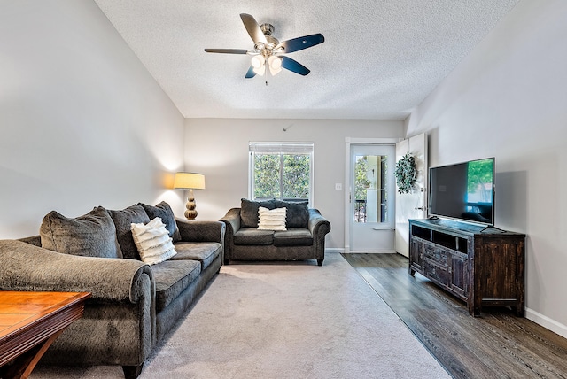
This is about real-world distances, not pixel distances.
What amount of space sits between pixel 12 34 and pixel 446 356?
11.6 feet

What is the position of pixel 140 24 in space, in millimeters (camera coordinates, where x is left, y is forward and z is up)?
(1460, 2762, 1686)

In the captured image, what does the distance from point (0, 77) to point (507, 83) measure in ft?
13.4

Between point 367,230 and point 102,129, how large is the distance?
423cm

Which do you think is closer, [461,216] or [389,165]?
[461,216]

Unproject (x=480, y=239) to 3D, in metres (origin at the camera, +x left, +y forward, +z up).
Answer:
(-1.78, 2.44, -0.45)

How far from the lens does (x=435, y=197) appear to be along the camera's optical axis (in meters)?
3.38

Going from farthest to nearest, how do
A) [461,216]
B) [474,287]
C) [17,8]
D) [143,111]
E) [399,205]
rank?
1. [399,205]
2. [143,111]
3. [461,216]
4. [474,287]
5. [17,8]

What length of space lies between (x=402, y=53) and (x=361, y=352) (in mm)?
3116

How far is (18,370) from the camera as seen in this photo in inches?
46.4

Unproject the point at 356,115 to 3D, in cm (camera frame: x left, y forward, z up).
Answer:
(-129, 478, 131)

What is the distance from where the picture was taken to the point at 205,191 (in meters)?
4.94

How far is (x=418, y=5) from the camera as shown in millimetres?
2494

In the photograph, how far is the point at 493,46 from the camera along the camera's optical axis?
2.81 m

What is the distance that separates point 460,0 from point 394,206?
3.21 meters

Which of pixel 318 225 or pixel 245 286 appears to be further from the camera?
pixel 318 225

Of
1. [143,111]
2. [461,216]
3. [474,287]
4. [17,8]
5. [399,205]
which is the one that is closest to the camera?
[17,8]

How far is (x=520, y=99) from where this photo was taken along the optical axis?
2.50 m

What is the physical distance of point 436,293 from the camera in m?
2.96

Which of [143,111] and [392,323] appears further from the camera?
[143,111]

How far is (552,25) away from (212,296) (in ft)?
12.6

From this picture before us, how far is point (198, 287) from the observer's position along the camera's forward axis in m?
2.60

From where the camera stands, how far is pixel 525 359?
5.90 feet
